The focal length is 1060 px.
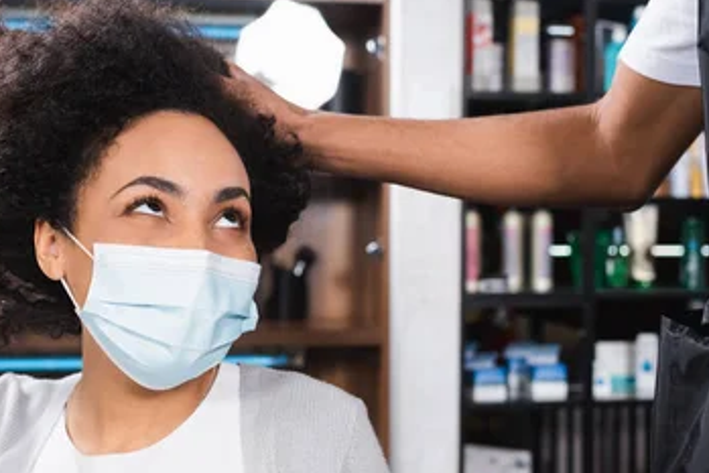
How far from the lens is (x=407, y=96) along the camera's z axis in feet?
9.85

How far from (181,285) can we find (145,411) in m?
0.20

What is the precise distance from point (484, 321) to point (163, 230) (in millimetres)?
2191

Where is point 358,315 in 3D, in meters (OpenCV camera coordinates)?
(0.01, 0.25, 3.30)

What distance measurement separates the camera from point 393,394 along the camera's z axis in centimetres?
307

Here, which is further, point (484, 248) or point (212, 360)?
point (484, 248)

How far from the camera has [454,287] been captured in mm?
3064

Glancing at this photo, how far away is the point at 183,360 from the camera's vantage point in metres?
1.34

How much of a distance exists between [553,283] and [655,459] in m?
2.40

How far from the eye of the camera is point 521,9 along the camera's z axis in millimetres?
3199

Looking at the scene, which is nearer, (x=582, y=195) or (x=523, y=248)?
(x=582, y=195)

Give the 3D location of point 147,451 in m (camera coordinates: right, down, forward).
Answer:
(-0.27, 0.28, 1.38)

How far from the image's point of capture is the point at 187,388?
1.43 m

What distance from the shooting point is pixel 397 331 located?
3.05 meters

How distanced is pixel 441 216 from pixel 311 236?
19.7 inches

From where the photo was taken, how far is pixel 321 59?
2.87 meters

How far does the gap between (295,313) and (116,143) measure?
6.12ft

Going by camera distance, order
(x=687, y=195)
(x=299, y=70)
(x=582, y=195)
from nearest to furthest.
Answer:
(x=582, y=195), (x=299, y=70), (x=687, y=195)

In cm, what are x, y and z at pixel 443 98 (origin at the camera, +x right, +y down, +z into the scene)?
(26, -40, 301)

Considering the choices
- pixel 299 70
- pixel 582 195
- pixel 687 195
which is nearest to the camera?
pixel 582 195

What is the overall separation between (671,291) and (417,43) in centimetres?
117

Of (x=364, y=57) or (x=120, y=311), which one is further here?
(x=364, y=57)

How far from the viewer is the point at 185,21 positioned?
1.57 meters
